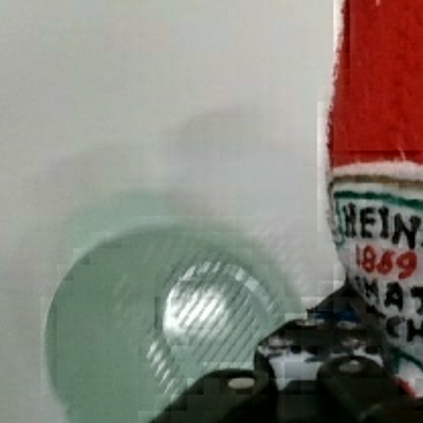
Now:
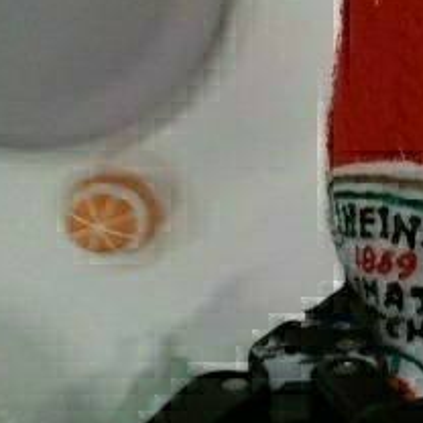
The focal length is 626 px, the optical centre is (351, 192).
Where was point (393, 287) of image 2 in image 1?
moved
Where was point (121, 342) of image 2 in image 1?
out of view
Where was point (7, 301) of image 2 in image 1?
out of view
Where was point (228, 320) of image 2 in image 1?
out of view
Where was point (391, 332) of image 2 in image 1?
moved
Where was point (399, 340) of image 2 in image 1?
moved
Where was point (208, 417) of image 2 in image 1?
on the gripper
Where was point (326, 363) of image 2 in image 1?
on the gripper
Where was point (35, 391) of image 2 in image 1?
out of view
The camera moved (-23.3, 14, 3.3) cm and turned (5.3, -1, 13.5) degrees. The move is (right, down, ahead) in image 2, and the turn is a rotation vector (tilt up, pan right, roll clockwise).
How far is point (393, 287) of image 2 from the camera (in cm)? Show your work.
Same point in image 1: it moved, so can't triangulate
Estimated depth ≈ 13.7 cm
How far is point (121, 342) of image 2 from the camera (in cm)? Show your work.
Same point in image 1: out of view, so can't triangulate
Estimated depth ≈ 34.5 cm
